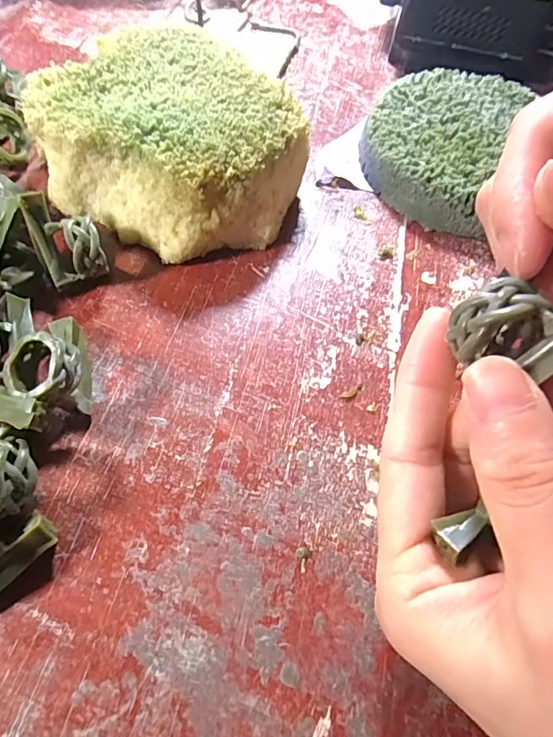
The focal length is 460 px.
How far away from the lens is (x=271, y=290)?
202 millimetres

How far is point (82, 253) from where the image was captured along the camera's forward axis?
179 mm

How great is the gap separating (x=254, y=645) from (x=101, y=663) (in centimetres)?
4.5

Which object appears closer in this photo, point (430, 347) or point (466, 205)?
point (430, 347)

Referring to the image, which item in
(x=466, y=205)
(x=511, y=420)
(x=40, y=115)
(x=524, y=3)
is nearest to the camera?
(x=511, y=420)

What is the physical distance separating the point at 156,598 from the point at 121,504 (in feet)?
0.105

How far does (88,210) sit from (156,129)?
5.0 cm

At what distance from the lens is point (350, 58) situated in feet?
0.958

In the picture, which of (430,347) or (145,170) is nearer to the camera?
(430,347)

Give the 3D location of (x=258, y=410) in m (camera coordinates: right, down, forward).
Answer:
(-0.007, 0.016, 0.174)

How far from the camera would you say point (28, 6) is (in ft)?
0.958

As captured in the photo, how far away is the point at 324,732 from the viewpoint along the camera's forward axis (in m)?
0.129

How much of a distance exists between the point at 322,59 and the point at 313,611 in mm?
308

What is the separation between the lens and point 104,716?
12.7cm

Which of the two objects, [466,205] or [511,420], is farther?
[466,205]

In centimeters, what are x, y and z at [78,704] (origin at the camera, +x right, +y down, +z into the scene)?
(-5.6, 9.4, 12.8)

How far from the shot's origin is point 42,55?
0.883ft

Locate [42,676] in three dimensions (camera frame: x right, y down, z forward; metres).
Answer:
(-0.067, 0.088, 0.130)

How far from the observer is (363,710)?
13.3cm

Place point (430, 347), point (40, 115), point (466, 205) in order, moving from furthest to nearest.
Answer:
point (466, 205)
point (40, 115)
point (430, 347)

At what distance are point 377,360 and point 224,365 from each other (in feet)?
0.204

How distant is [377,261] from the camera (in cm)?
21.5

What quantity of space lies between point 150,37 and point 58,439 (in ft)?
0.605
